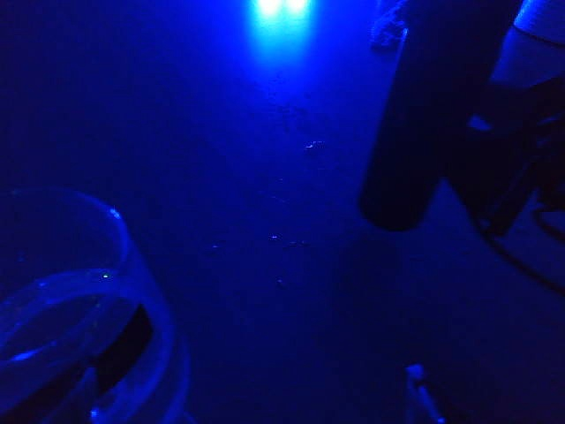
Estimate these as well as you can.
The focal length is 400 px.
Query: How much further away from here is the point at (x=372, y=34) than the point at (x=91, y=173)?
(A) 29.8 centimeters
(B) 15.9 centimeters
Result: (A) 29.8 centimeters
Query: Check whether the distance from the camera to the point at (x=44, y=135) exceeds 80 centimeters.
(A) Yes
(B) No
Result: (B) No
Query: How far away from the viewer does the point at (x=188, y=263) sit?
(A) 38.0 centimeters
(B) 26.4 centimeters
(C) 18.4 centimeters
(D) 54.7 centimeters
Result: (A) 38.0 centimeters
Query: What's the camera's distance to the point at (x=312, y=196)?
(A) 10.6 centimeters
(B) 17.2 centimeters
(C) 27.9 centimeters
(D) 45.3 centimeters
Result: (D) 45.3 centimeters
